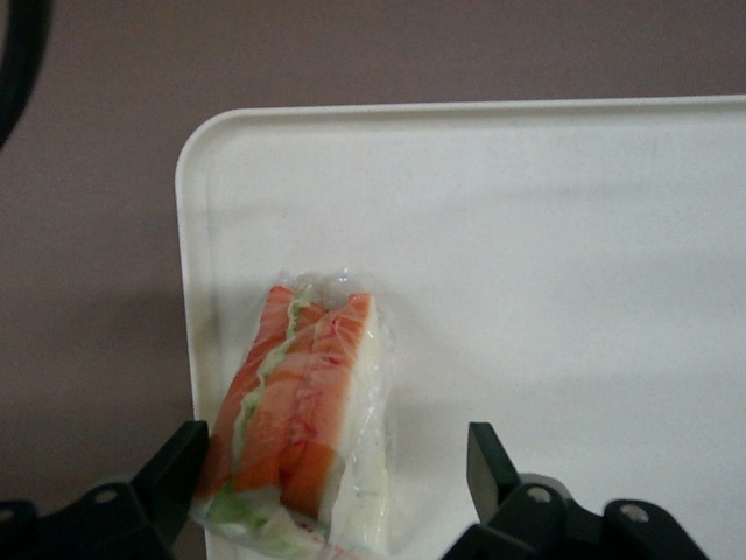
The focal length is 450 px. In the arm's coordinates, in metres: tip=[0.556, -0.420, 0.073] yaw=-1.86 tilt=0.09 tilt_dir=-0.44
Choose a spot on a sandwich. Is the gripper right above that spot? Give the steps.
Sandwich: at (307, 410)
Where the gripper would land: (342, 431)
Offset right in the image ≈ -0.011 m
Offset up in the image ≈ 0.011 m
Image right, in the arm's axes = (cos(yaw), sin(yaw)) = (cos(-1.86), sin(-1.86)) = (-0.285, -0.958)
Image up, in the arm's axes = (-sin(yaw), cos(yaw)) = (0.958, -0.285)
Move = offset right × image right + offset up × image up = -0.011 × (-0.285, -0.958) + 0.011 × (0.958, -0.285) = (0.014, 0.007) m
Goal = tip + move = (0.556, -0.420) + (0.014, 0.007) = (0.570, -0.413) m
Length of the move = √(0.014² + 0.007²) = 0.016 m
Lined up (within 0.02 m)? 0.016 < 0.02, so yes
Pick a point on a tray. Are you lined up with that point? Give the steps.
Tray: at (558, 233)
Where the gripper would land: (342, 431)
Offset right in the image ≈ 0.106 m
Offset up in the image ≈ 0.073 m
Image right, in the arm's axes = (cos(yaw), sin(yaw)) = (cos(-1.86), sin(-1.86)) = (-0.285, -0.958)
Image up, in the arm's axes = (-sin(yaw), cos(yaw)) = (0.958, -0.285)
Move = offset right × image right + offset up × image up = 0.106 × (-0.285, -0.958) + 0.073 × (0.958, -0.285) = (0.040, -0.122) m
Goal = tip + move = (0.556, -0.420) + (0.040, -0.122) = (0.596, -0.542) m
Length of the move = √(0.040² + (-0.122)²) = 0.128 m
Lined up (within 0.02 m)? 0.128 ≥ 0.02, so no
